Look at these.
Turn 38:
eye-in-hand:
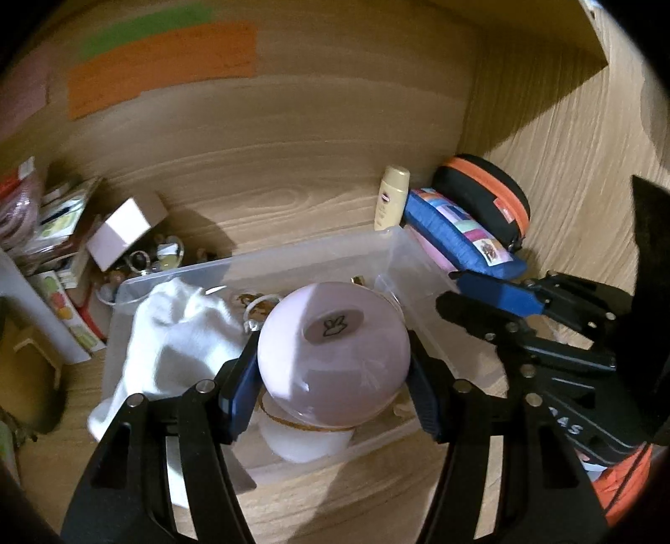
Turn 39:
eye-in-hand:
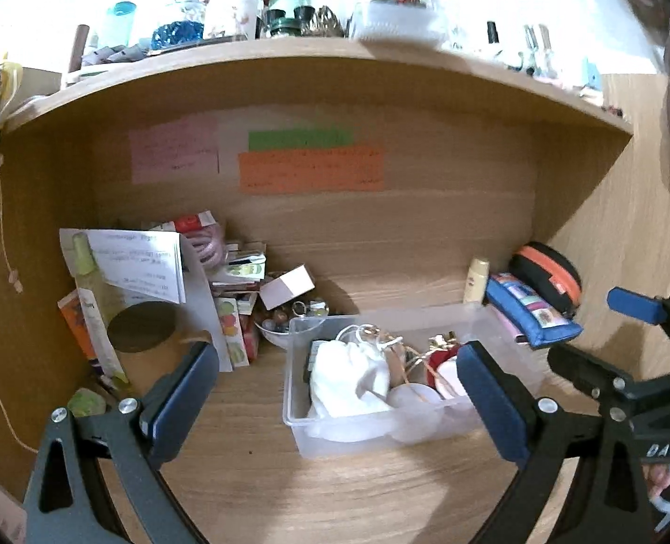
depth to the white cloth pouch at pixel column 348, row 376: 9.8 inches
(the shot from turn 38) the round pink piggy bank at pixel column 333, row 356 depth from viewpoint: 3.2 inches
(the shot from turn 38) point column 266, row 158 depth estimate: 10.3 inches
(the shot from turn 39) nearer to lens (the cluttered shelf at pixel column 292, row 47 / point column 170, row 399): Point column 170, row 399
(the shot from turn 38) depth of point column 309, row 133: 10.3 inches
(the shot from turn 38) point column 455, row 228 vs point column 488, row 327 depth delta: 6.7 inches
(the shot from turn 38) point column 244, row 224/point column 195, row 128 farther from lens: Point column 244, row 224
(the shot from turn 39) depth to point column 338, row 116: 14.3 inches
